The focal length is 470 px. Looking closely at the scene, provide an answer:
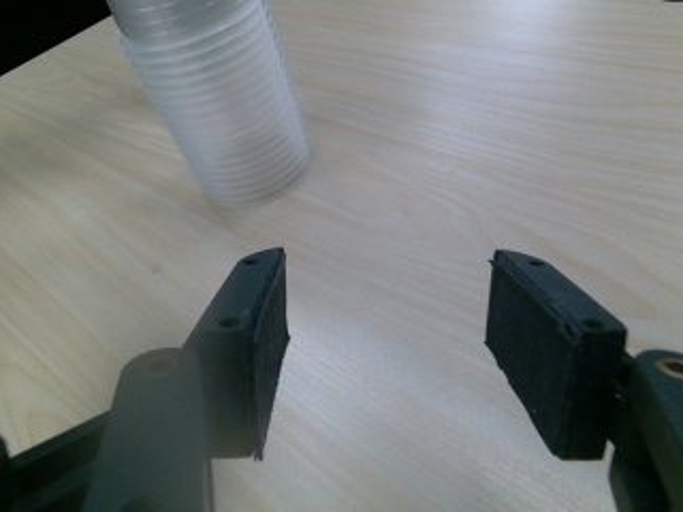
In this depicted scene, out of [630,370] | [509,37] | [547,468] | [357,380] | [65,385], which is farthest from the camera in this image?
[509,37]

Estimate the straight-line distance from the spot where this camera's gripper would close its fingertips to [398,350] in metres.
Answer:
0.075

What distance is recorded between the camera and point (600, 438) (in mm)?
74

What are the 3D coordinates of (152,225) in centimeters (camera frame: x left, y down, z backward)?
(10.7, -1.8, -26.5)

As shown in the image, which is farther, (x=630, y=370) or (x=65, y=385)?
(x=65, y=385)

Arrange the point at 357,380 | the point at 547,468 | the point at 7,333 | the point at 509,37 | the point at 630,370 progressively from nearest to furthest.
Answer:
1. the point at 630,370
2. the point at 547,468
3. the point at 357,380
4. the point at 7,333
5. the point at 509,37

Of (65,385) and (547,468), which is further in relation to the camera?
(65,385)

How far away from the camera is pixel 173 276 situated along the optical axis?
9.24 inches

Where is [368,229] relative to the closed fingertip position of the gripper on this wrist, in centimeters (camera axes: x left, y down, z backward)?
(-0.3, -1.9, -11.4)

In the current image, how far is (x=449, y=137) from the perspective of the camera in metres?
0.259

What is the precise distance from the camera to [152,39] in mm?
194

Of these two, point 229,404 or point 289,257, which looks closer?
point 229,404

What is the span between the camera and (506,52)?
0.998 feet

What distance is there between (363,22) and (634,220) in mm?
280

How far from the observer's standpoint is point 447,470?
14.8 centimetres

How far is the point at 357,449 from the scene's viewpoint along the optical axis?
0.159 meters

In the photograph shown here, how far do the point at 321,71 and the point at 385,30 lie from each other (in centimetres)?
6.7

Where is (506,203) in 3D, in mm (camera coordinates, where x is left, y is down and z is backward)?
(-78, -25, -217)

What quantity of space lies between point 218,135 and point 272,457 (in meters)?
0.149

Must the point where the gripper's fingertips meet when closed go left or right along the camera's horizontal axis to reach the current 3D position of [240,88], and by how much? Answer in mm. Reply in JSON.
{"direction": "left", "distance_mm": 57}

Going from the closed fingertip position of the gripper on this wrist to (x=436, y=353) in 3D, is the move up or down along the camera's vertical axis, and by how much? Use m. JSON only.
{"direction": "down", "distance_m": 0.030}

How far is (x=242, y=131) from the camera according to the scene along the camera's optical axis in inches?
8.96

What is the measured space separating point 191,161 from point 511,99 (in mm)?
186

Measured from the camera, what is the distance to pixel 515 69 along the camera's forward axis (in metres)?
0.289

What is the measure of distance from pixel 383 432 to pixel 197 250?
13.7 centimetres

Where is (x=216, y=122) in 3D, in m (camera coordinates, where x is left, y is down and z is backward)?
(0.059, -0.064, -0.222)

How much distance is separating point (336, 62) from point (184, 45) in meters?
0.173
